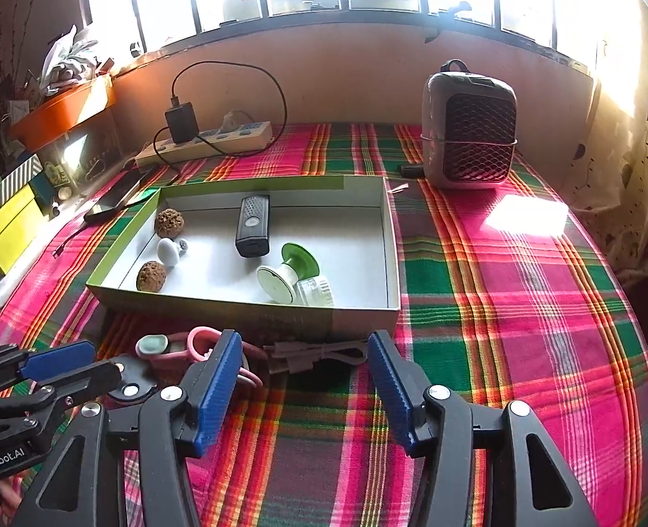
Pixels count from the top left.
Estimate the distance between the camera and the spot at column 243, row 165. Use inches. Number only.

14.6

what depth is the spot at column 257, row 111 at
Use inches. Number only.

19.2

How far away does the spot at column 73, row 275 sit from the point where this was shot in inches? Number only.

9.4

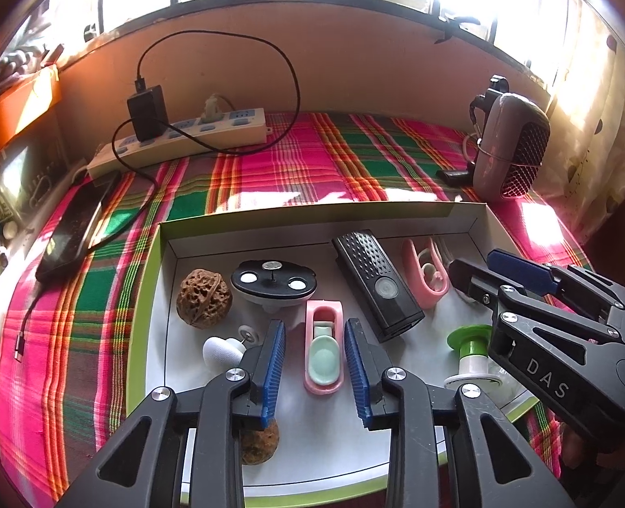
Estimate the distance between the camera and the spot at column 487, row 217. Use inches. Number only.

6.5

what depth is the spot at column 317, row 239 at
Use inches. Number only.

6.5

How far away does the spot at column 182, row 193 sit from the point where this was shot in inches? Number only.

8.3

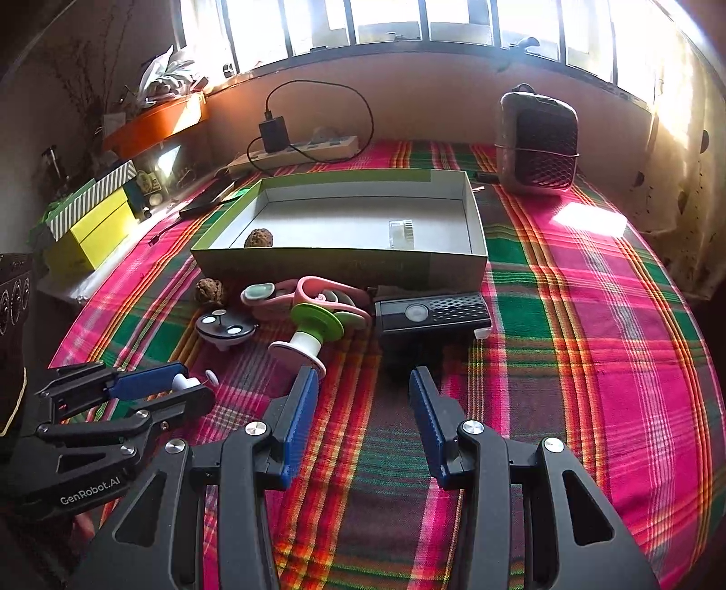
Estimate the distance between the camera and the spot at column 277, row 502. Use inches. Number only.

4.2

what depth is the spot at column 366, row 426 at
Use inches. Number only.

5.3

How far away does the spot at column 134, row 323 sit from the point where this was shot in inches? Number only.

8.4

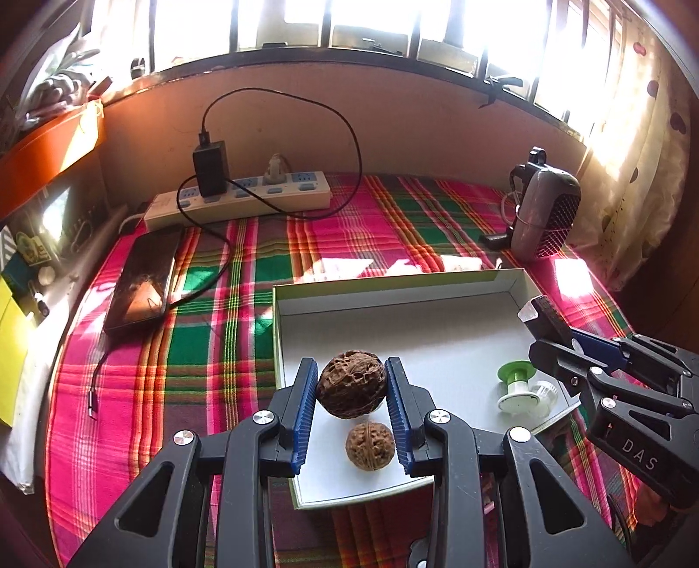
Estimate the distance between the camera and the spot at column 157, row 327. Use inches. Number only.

7.6

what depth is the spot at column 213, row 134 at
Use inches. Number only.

12.8

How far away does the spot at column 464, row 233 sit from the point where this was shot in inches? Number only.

13.2

